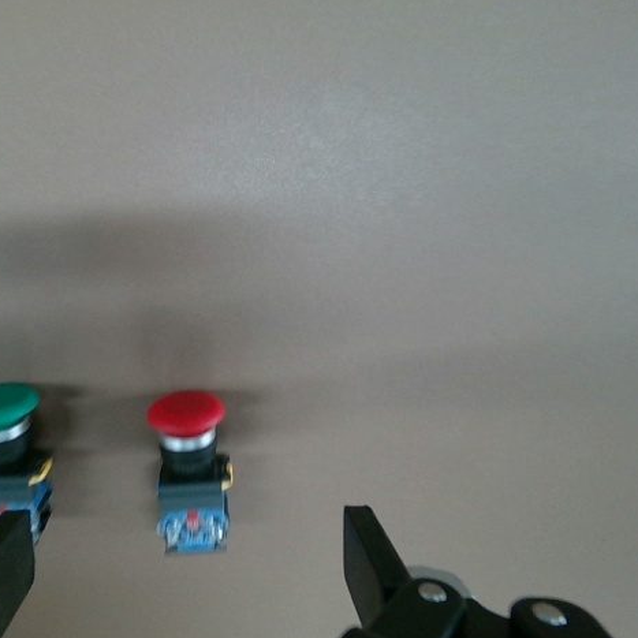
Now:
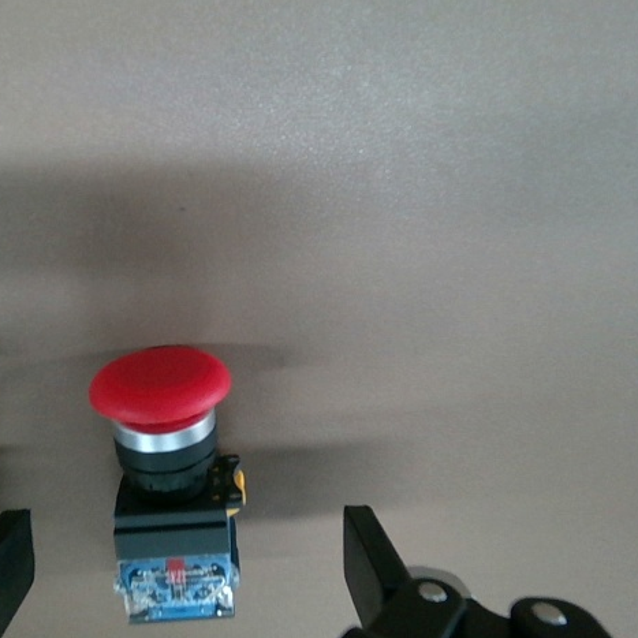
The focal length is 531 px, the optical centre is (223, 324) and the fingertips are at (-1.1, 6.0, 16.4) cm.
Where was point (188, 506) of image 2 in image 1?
[200, 480]
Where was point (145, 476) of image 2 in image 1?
[176, 464]
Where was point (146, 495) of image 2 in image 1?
[177, 474]
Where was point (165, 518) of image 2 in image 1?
[187, 488]
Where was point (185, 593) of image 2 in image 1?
[197, 535]
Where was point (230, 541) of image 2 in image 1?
[224, 504]
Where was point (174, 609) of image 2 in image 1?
[191, 546]
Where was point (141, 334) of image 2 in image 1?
[174, 383]
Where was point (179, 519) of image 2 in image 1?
[195, 489]
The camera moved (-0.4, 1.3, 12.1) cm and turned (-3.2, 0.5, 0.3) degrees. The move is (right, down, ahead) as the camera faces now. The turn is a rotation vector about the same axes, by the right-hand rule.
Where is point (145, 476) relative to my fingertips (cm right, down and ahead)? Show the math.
In image 1: (176, 464)
Lens distortion: small
Without the rotation = (176, 464) rotated by (3.2, -0.5, -0.3) degrees = (173, 433)
Parallax in y = 433 - 476 = -43 px
Pixels from centre = 433 - 324 = 109 px
Depth = (focal length * move down - pixels from centre * move ahead) / parallax = (531 * 1.3 - 109 * 12.1) / (-43) = (690.3 - 1318.9) / (-43) = -628.6 / (-43) = 14.6 cm
Right of the camera = (x - centre x) * depth / focal length = (145 - 223) * 14.6 / 531 = -2.1 cm
Down from the camera = (y - centre y) * depth / focal length = (476 - 324) * 14.6 / 531 = 4.2 cm
Offset = (right, down, depth) - fingertips = (-2.1, 4.2, 14.6) - (-1.1, 6.0, 16.4) = (-1.0, -1.8, -1.8) cm
Between the fingers? no
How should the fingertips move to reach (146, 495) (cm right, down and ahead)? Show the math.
In image 1: (177, 474)
Lens distortion: small
Without the rotation = (177, 474) rotated by (3.2, -0.5, -0.3) degrees = (174, 443)
Parallax in y = 443 - 495 = -52 px
Pixels from centre = 443 - 324 = 119 px
Depth = (focal length * move down - pixels from centre * move ahead) / parallax = (531 * 1.3 - 119 * 12.1) / (-52) = (690.3 - 1439.9) / (-52) = -749.6 / (-52) = 14.4 cm
Right of the camera = (x - centre x) * depth / focal length = (146 - 223) * 14.4 / 531 = -2.1 cm
Down from the camera = (y - centre y) * depth / focal length = (495 - 324) * 14.4 / 531 = 4.6 cm
Offset = (right, down, depth) - fingertips = (-2.1, 4.6, 14.4) - (-1.1, 6.0, 16.4) = (-1.0, -1.4, -2.0) cm
Between the fingers? maybe
